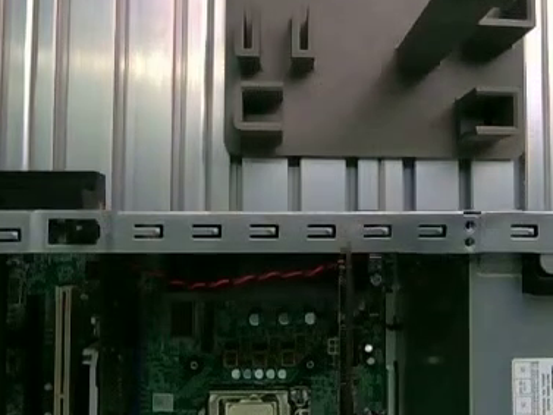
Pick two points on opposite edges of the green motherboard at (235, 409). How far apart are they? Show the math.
Real size ≈ 24.2 cm
Edge pixels: (7, 408), (387, 410)
Size in the image = sqrt((387 - 7)^2 + (410 - 408)^2) = 380 px
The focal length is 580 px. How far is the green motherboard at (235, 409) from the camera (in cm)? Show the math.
Distance from the camera = focal length * real size / size in the image = 580 * 24.2 / 380 = 36.9 cm
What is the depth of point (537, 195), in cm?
40.5
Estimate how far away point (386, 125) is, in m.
0.398
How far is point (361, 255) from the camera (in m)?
0.383
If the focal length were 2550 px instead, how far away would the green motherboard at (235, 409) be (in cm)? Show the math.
Distance from the camera = focal length * real size / size in the image = 2550 * 24.2 / 380 = 162.4 cm
